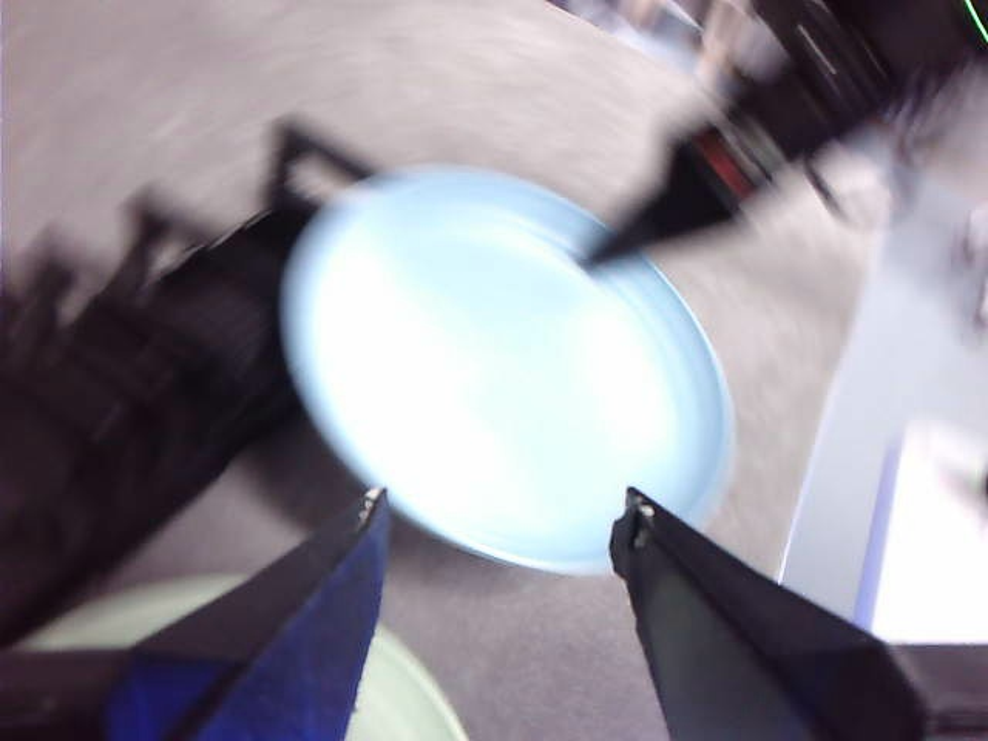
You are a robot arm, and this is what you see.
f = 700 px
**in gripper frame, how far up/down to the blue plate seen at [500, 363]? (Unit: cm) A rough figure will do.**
The TCP, moving up or down in the gripper's frame to center on the blue plate seen at [500, 363], needs to go 5 cm down.

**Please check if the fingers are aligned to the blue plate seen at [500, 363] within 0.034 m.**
no

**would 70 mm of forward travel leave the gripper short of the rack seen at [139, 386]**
yes

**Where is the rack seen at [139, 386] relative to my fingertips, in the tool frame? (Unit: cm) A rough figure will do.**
The TCP reaches the rack seen at [139, 386] after a tool-frame translation of 15 cm to the left, 3 cm down and 15 cm forward.

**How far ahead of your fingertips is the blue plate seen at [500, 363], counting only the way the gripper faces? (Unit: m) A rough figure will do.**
Along the gripper's pointing direction, the blue plate seen at [500, 363] lies ahead of the fingertips by 0.22 m.

